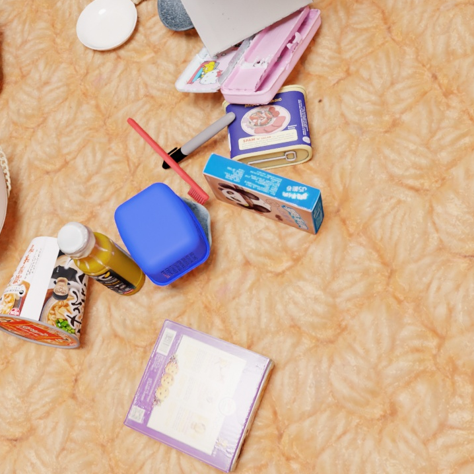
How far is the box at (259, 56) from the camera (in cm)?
85.7
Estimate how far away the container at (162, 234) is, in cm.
76.5
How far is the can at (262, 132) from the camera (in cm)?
83.1
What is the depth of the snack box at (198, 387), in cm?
75.4
